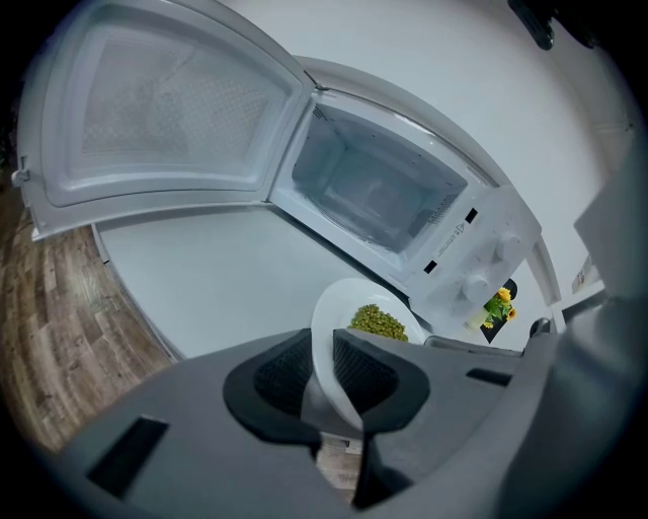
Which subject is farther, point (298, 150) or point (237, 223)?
point (298, 150)

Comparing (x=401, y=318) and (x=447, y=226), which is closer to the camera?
(x=401, y=318)

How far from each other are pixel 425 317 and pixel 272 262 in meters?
0.255

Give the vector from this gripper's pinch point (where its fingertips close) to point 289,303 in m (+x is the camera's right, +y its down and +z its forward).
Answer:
(-0.044, -0.005, 0.045)

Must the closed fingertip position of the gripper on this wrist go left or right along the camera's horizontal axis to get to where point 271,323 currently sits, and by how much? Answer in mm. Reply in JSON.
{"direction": "left", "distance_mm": 55}

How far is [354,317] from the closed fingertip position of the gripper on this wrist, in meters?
0.040

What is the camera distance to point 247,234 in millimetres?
207

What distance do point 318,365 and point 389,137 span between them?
1.027 ft

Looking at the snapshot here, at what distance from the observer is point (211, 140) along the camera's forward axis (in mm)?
139

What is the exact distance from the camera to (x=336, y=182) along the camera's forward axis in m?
0.484

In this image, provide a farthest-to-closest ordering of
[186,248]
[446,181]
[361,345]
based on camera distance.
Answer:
1. [446,181]
2. [186,248]
3. [361,345]

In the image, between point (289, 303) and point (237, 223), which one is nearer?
point (289, 303)

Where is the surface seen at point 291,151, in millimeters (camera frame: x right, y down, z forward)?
(-59, -195, 246)

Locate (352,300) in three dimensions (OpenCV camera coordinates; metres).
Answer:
(0.030, 0.043, 0.150)

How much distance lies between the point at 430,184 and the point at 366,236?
220mm

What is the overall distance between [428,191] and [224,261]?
47.5 cm

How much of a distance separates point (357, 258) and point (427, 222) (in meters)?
0.158

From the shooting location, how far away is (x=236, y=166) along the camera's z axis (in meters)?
0.196

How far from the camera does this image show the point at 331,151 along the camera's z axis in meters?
0.392

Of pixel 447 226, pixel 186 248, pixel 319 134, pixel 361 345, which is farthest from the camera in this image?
pixel 319 134

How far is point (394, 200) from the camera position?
0.434m

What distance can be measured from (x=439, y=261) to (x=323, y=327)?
21.4 cm

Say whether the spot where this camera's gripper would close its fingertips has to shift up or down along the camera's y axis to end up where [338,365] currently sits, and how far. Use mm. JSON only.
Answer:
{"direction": "down", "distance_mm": 28}

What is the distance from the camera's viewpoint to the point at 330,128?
285mm

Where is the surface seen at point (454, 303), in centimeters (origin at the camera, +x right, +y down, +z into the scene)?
(20.3, 7.2, 19.0)

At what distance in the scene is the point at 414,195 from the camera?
402 mm

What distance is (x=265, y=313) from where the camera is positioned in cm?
13.3
